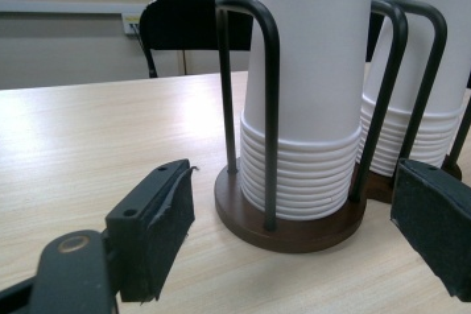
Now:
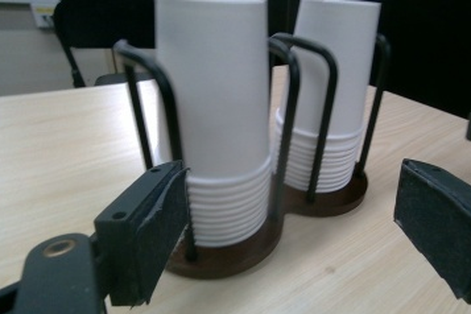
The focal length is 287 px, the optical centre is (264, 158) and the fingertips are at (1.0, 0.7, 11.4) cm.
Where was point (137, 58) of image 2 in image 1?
[243, 3]
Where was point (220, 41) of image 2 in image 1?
out of view
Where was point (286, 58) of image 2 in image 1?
[393, 13]
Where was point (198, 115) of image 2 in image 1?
[296, 67]
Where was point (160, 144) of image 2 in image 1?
[247, 106]
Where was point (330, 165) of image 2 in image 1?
[421, 148]
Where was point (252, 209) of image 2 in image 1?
[336, 182]
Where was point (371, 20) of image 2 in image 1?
out of view
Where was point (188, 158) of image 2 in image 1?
[280, 114]
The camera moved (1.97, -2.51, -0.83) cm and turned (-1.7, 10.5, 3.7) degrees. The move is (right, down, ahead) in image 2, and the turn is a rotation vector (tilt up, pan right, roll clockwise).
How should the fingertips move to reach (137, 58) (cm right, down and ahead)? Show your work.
In image 1: (243, 3)
Lens distortion: small
With the camera's turn undone = (243, 3) rotated by (1.7, -10.5, -3.7) degrees = (177, -10)
Parallax in y = -10 - 58 = -68 px
Pixels from centre = -10 - 158 = -168 px
Depth = (focal length × move down - pixels from centre × move ahead) / parallax = (287 × (-2.51) - (-168) × (-0.83)) / (-68) = (-720.37 - 139.44) / (-68) = -859.81 / (-68) = 12.6 cm
Right of the camera = (x - centre x) × depth / focal length = (137 - 264) × 12.6 / 287 = -5.6 cm
Down from the camera = (y - centre y) × depth / focal length = (58 - 158) × 12.6 / 287 = -4.4 cm
Offset = (right, down, depth) - fingertips = (-5.6, -4.4, 12.6) - (1.0, 0.7, 11.4) = (-6.6, -5.1, 1.2) cm
Would the fingertips close on that exact spot? no
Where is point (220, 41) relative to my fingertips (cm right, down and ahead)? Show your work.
In image 1: out of view, so can't triangulate
Estimated depth ≈ 12.8 cm
Right of the camera = (x - centre x) × depth / focal length = (220 - 264) × 12.8 / 287 = -2.0 cm
Down from the camera = (y - centre y) × depth / focal length = (41 - 158) × 12.8 / 287 = -5.2 cm
Offset = (right, down, depth) - fingertips = (-2.0, -5.2, 12.8) - (1.0, 0.7, 11.4) = (-3.0, -5.9, 1.4) cm
Would the fingertips close on that exact spot? no
